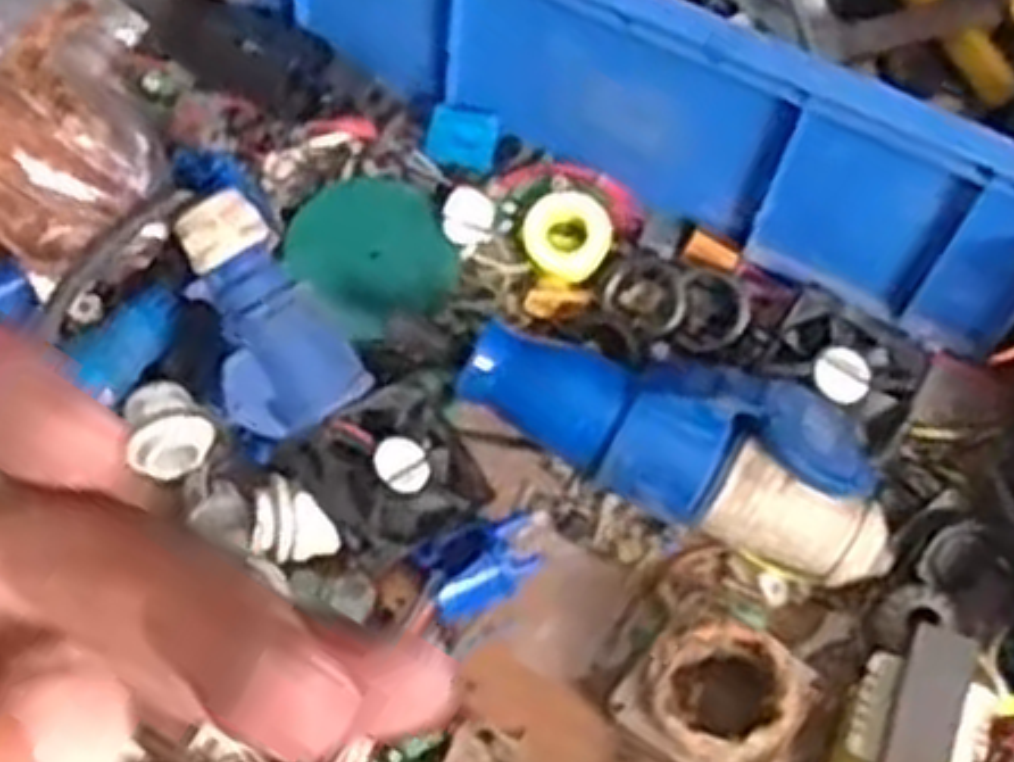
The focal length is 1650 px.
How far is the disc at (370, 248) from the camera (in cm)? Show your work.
Endpoints: (287, 269), (436, 204)
Actual size: about 8.9 cm
Apparent size = sqrt((436 - 287)^2 + (269 - 204)^2) = 163 px
Distance from the camera = focal length * actual size / apparent size = 1650 * 8.9 / 163 = 90.1 cm
